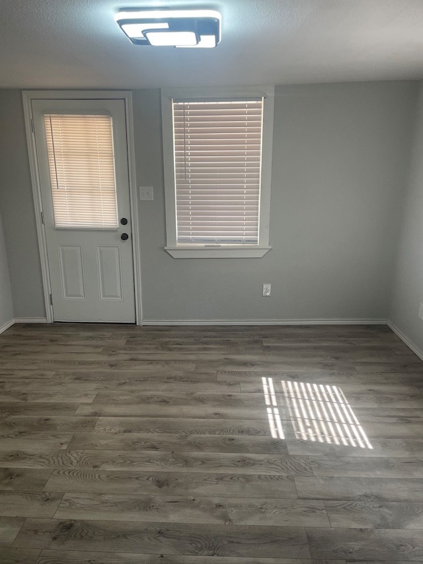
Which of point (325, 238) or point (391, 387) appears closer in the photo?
point (391, 387)

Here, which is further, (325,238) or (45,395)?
(325,238)

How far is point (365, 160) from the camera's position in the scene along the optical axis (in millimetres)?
3422

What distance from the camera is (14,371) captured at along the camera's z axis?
3018 millimetres

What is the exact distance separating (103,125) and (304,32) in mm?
2048

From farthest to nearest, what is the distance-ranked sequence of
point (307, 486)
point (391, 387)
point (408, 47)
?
point (391, 387) → point (408, 47) → point (307, 486)

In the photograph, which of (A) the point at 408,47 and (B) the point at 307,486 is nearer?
(B) the point at 307,486

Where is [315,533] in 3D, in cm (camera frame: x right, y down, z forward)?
(46, 112, 165)

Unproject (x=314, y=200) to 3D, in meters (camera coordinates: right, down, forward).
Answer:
(0.98, -0.78, 3.54)

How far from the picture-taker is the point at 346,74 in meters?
2.97

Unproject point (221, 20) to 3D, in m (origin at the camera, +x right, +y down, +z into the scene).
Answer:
(0.05, -1.31, 1.87)

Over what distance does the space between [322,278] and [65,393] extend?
8.37 ft

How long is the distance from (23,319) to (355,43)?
380 centimetres

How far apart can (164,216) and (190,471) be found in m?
2.34

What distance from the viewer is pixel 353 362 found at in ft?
10.3

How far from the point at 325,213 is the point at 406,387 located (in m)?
1.69

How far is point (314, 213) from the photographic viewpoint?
3566mm

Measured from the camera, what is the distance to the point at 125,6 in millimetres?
1728

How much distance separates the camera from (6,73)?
2.85m

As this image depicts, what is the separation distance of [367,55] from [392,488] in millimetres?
2637

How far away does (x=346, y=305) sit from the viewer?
380cm

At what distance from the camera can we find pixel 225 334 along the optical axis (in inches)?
145

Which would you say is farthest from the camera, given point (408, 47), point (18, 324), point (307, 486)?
point (18, 324)
